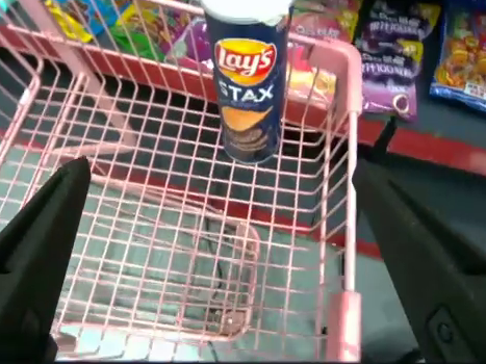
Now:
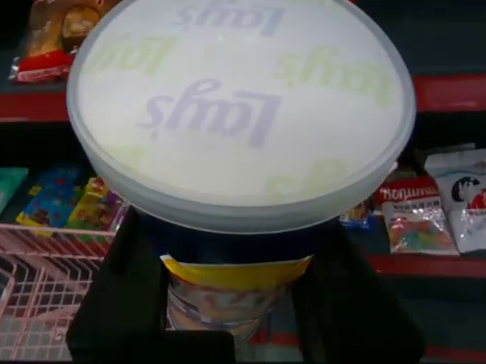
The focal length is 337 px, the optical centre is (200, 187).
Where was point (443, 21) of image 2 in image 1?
out of view
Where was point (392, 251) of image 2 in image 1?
out of view
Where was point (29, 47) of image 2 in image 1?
out of view
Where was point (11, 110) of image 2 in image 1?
out of view
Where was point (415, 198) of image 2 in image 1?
out of view
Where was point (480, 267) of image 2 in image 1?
out of view
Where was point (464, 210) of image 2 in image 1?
out of view
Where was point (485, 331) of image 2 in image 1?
out of view
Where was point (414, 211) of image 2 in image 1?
out of view
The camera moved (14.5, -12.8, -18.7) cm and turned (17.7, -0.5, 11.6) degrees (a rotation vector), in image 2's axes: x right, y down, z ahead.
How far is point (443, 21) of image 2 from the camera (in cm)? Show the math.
Same point in image 1: out of view, so can't triangulate
Depth ~ 45.0 cm
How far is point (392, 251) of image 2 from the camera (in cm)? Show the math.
Same point in image 1: out of view, so can't triangulate
Depth ~ 68.6 cm
